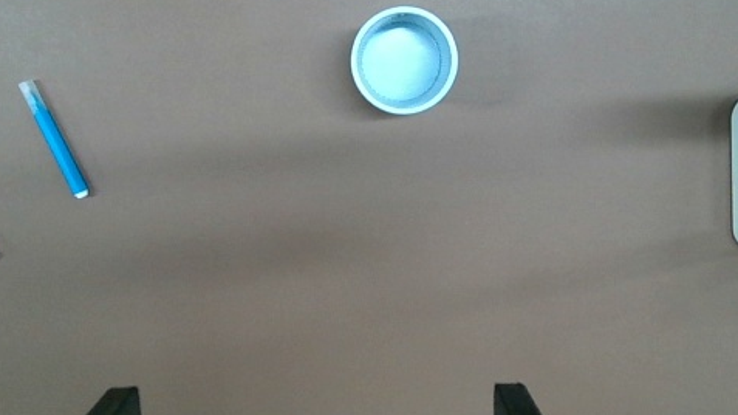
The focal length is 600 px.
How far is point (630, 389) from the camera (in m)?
0.662
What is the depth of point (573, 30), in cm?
58.6
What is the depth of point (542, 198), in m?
0.622
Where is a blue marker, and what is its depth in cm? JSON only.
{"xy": [42, 116], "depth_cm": 61.6}
